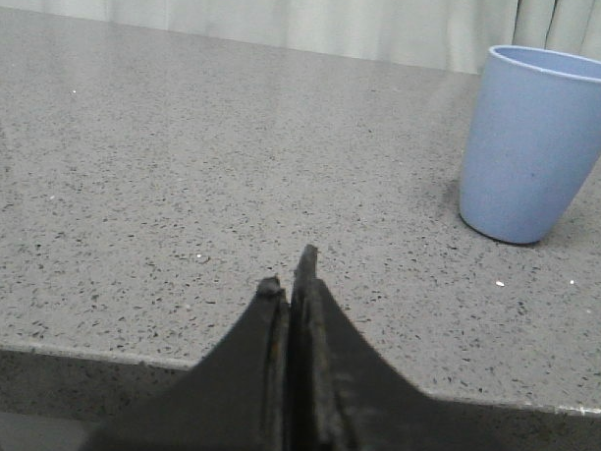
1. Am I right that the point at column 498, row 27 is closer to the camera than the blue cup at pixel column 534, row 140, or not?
no
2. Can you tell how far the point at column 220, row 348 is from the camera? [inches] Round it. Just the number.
3
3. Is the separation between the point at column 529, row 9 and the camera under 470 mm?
no
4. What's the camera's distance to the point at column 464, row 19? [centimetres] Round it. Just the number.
71
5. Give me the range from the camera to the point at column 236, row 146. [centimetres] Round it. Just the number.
38
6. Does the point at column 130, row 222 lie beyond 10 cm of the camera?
yes
